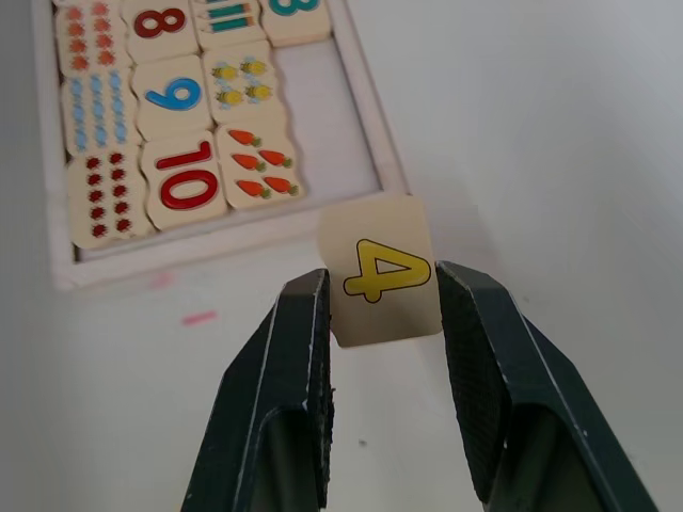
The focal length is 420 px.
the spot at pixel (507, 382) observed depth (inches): 2.4
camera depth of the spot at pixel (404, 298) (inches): 3.8
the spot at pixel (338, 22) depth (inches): 6.9
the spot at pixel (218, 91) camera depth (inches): 6.4
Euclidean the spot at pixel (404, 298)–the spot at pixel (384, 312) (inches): 0.2
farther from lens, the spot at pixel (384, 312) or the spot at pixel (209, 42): spot at pixel (209, 42)
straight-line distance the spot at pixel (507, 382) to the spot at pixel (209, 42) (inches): 6.7
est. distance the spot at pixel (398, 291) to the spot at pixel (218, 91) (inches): 4.6
